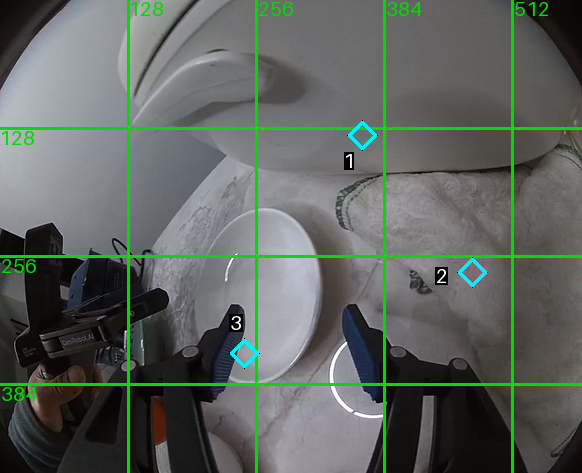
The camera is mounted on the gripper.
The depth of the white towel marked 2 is eight centimetres.
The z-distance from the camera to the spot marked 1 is ten centimetres.
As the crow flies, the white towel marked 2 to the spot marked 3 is nineteen centimetres.
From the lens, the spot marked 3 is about nineteen centimetres away.
